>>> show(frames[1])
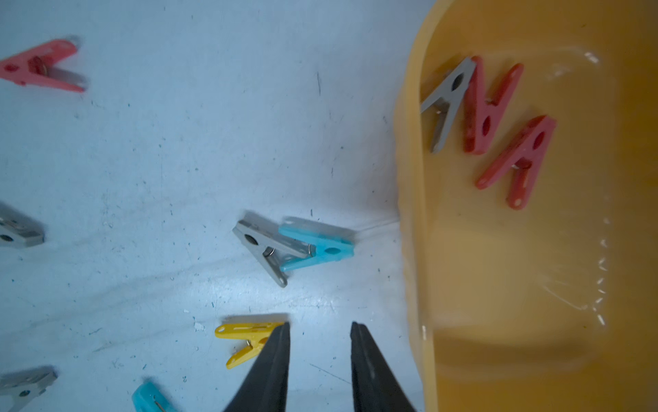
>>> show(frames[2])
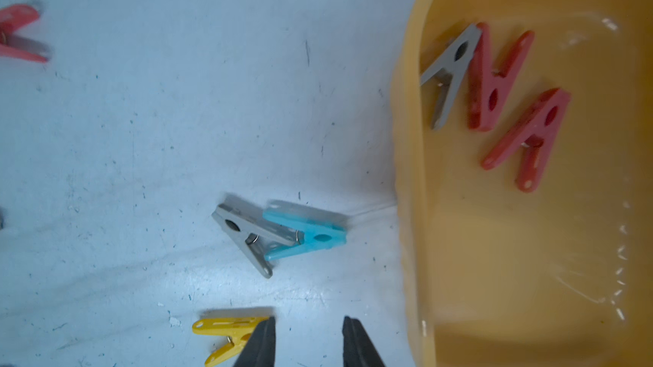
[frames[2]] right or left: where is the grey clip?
right

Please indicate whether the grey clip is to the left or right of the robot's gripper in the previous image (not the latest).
right

